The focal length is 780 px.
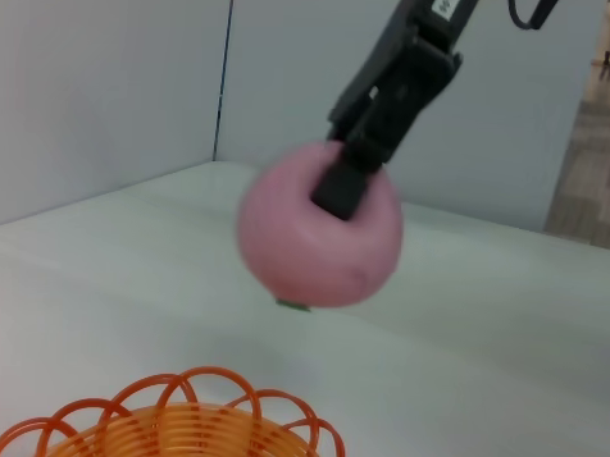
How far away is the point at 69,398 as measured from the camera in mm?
434

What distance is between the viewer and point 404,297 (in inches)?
25.45

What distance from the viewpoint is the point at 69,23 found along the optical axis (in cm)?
68.0

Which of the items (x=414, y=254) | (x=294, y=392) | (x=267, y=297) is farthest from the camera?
(x=414, y=254)

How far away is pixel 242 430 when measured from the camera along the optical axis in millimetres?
373

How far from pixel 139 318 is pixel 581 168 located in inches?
111.15

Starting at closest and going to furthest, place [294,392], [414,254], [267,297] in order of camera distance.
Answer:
[294,392], [267,297], [414,254]

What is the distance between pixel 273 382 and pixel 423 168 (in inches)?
20.01

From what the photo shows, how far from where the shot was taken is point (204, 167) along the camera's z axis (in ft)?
3.159

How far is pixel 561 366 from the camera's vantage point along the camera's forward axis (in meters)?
0.564

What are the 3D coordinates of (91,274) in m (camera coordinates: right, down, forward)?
(-0.166, 0.036, 0.602)

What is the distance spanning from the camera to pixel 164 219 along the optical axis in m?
0.752

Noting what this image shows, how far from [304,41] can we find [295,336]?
0.494 metres

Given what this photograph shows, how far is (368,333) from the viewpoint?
1.872ft

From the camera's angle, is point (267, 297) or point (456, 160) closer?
point (267, 297)

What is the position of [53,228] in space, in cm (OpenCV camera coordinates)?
(-22.3, 0.0, 68.5)

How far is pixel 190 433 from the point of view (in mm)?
367

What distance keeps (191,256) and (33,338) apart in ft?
0.645

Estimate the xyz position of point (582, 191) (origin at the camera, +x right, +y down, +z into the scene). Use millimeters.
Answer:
(965, -128, 2787)

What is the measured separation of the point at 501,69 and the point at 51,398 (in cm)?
63.4

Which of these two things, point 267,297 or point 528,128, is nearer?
point 267,297

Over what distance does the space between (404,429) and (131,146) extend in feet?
1.575

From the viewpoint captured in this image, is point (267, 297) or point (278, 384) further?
point (267, 297)
